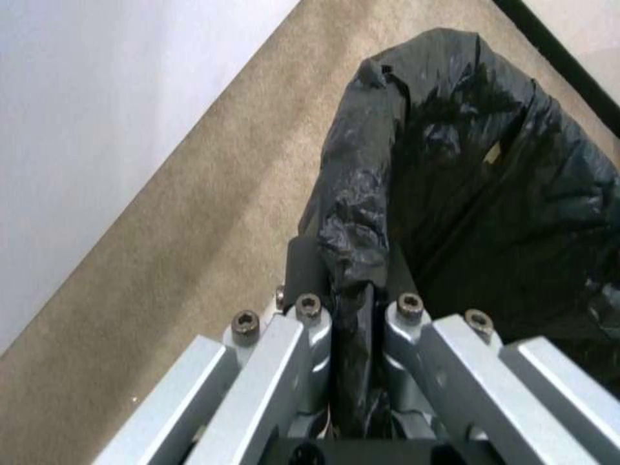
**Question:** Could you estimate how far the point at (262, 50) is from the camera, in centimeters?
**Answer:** 61.9 centimeters

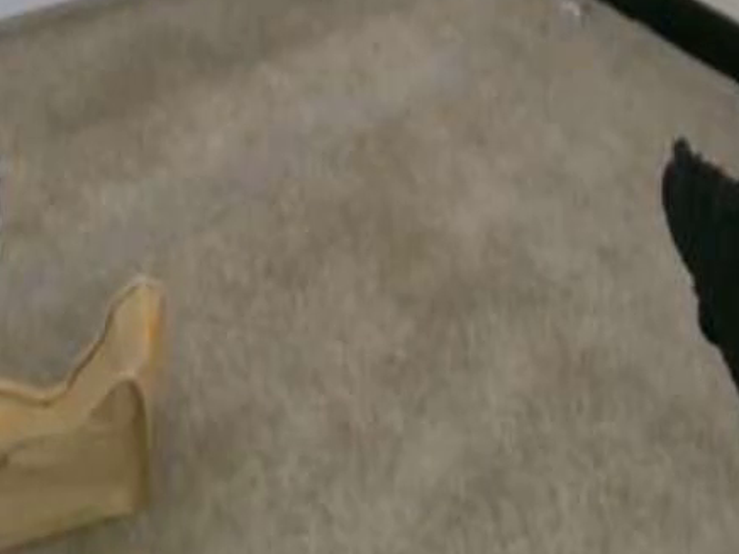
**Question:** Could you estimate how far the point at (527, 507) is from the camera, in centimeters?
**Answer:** 53.3 centimeters

